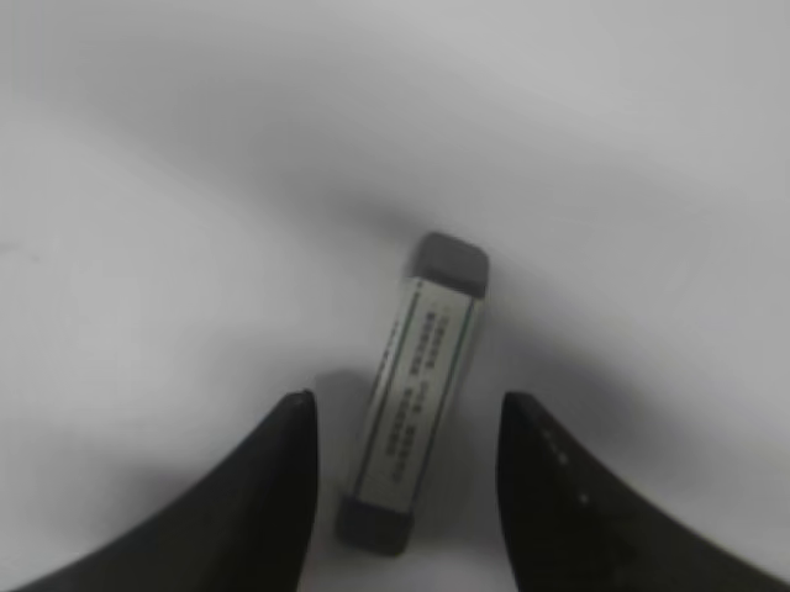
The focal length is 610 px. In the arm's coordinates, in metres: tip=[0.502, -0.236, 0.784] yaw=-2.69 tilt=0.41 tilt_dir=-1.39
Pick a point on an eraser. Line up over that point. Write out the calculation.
Eraser: pixel (417, 392)
Spot straight below the gripper: (404, 430)
Gap right in the image ≈ 0.003 m
Gap up in the image ≈ 0.008 m
Image right, in the arm's axes = (cos(yaw), sin(yaw)) = (cos(-2.69), sin(-2.69)) = (-0.900, -0.436)
Image up, in the arm's axes = (-sin(yaw), cos(yaw)) = (0.436, -0.900)
Move = gap right × image right + gap up × image up = 0.003 × (-0.900, -0.436) + 0.008 × (0.436, -0.900) = (0.001, -0.009) m
Target = tip + move = (0.502, -0.236) + (0.001, -0.009) = (0.503, -0.245) m
Length of the move = √(0.001² + (-0.009)²) = 0.009 m
Already lined up (within 0.02 m)? 0.009 < 0.02, so yes
